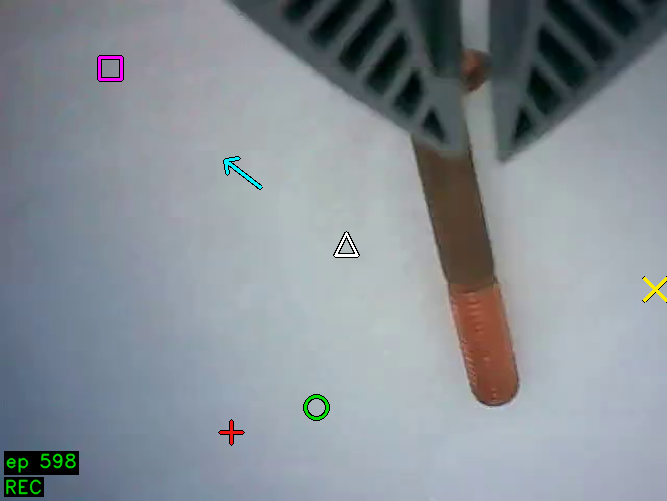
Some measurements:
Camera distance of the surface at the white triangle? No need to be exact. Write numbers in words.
one hundred eighty-nine millimetres
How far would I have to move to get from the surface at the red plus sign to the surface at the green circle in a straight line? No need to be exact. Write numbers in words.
twenty-nine millimetres
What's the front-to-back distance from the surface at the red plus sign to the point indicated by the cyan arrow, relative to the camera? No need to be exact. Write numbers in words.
forty-five millimetres
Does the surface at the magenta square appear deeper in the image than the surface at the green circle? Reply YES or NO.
YES
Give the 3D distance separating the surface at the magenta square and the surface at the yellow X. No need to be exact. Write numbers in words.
two hundred fifty-one millimetres
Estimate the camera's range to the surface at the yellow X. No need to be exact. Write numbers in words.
one hundred eighty-two millimetres
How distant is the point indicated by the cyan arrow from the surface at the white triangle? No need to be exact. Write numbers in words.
sixty-five millimetres
